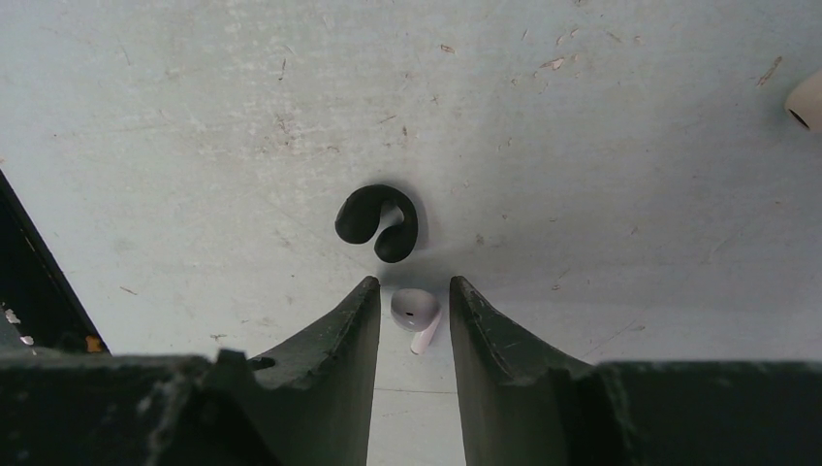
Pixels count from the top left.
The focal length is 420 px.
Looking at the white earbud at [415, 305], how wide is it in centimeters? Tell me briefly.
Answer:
It measures about 1.6 centimeters.
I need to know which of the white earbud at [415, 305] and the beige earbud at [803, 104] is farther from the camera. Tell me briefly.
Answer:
That would be the white earbud.
